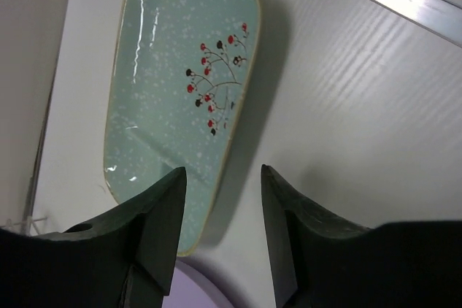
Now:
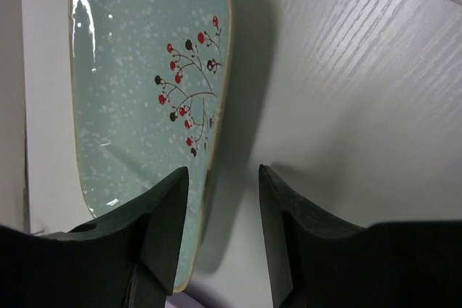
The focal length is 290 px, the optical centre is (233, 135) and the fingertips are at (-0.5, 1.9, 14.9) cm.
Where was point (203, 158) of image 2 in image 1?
[221, 136]
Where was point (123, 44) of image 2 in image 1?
[162, 43]
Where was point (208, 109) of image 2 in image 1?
[230, 95]
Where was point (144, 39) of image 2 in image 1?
[181, 39]
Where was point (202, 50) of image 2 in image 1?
[230, 49]
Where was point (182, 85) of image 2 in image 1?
[209, 77]
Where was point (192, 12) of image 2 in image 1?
[225, 20]
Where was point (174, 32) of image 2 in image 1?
[208, 34]
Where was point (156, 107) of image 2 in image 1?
[184, 95]
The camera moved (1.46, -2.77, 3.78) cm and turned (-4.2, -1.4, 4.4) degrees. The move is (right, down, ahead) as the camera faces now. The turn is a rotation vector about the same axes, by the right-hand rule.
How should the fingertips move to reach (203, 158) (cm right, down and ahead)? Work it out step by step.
Same point in image 1: (221, 136)
Lens distortion: small
Corrected for the turn = (221, 136) rotated by (4.2, 1.4, -4.4) degrees = (227, 115)
Disparity in y = 115 − 158 = -43 px
Pixels from centre = 115 − 135 = -20 px
Depth = (focal length × move down − pixels from centre × move ahead) / disparity = (290 × (-2.77) − (-20) × 3.78) / (-43) = (-803.3 − (-75.6)) / (-43) = -727.7 / (-43) = 16.9 cm
Right of the camera = (x − centre x) × depth / focal length = (203 − 233) × 16.9 / 290 = -1.7 cm
Down from the camera = (y − centre y) × depth / focal length = (158 − 135) × 16.9 / 290 = 1.3 cm
From the fingertips = (right, down, depth) − fingertips = (-1.7, 1.3, 16.9) − (-0.5, 1.9, 14.9) = (-1.2, -0.6, 2.0) cm
Between the fingers? no
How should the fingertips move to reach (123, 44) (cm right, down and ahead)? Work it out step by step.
Same point in image 1: (162, 43)
Lens distortion: small
Corrected for the turn = (162, 43) rotated by (4.2, 1.4, -4.4) degrees = (160, 25)
Disparity in x = 160 − 123 = 37 px
Pixels from centre = 160 − 233 = -73 px
Depth = (focal length × move right − pixels from centre × move ahead) / disparity = (290 × 1.46 − (-73) × 3.78) / 37 = (423.4 − (-275.94)) / 37 = 699.34 / 37 = 18.9 cm
Right of the camera = (x − centre x) × depth / focal length = (123 − 233) × 18.9 / 290 = -7.2 cm
Down from the camera = (y − centre y) × depth / focal length = (44 − 135) × 18.9 / 290 = -5.9 cm
From the fingertips = (right, down, depth) − fingertips = (-7.2, -5.9, 18.9) − (-0.5, 1.9, 14.9) = (-6.7, -7.8, 4.0) cm
Between the fingers? no
